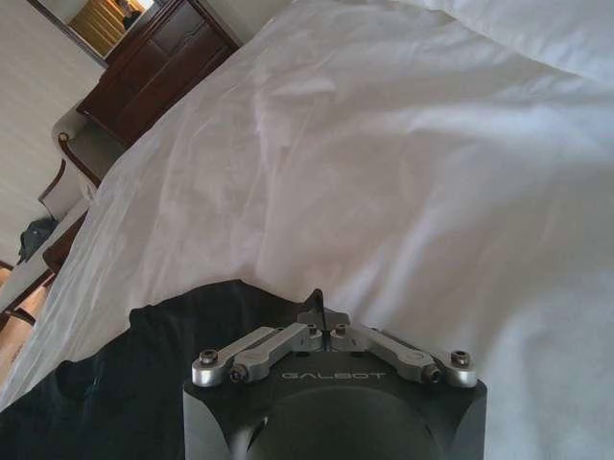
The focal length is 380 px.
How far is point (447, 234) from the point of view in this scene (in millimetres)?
258

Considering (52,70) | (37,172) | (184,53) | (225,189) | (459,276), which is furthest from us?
(37,172)

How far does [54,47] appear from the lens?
2.781 meters

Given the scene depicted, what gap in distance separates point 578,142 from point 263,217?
0.304 metres

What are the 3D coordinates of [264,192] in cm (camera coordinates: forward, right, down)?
(47.1, -4.8, -5.1)

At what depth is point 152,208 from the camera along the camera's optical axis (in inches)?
29.43

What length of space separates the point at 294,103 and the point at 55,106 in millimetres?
3287

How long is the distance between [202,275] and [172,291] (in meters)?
0.057

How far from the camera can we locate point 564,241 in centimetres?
20.1

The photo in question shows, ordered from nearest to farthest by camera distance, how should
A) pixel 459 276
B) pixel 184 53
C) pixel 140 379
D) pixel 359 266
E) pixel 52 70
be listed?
1. pixel 459 276
2. pixel 359 266
3. pixel 140 379
4. pixel 184 53
5. pixel 52 70

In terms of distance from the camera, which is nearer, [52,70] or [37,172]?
[52,70]

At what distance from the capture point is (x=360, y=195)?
1.128ft

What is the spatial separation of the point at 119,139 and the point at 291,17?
7.345ft

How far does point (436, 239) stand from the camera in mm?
263

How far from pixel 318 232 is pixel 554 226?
0.194 meters

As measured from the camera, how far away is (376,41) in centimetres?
50.6

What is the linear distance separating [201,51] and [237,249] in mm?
2523

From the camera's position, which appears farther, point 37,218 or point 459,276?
point 37,218

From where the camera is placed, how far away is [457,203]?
26.8 centimetres

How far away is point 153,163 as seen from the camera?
3.152 ft

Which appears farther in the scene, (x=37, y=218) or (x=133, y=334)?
(x=37, y=218)

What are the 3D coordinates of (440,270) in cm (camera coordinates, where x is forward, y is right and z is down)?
(24.5, 9.1, 2.5)

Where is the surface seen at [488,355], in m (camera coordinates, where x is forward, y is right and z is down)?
(0.191, 0.096, 0.063)
